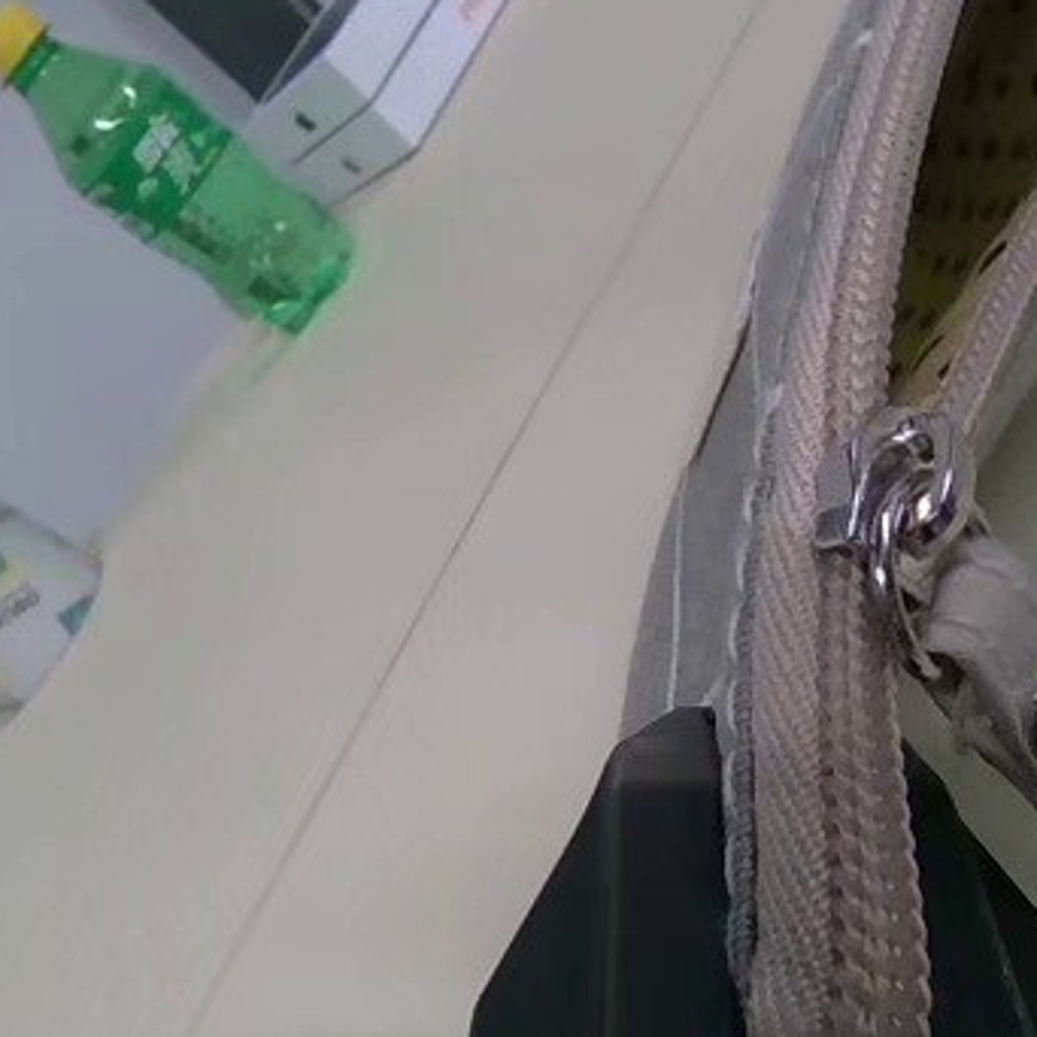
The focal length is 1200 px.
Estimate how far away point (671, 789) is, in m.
0.074
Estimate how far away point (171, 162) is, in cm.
47.2
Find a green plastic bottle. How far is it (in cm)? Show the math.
Pixel: (140, 153)
Endpoints: (115, 216), (197, 107)
Size in pixels = sqrt((197 - 115)^2 + (216 - 107)^2) = 136 px
True size ≈ 5.5 cm
Depth = focal length * true size / size in pixels = 1200 * 5.5 / 136 = 48.5 cm
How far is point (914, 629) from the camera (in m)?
0.070
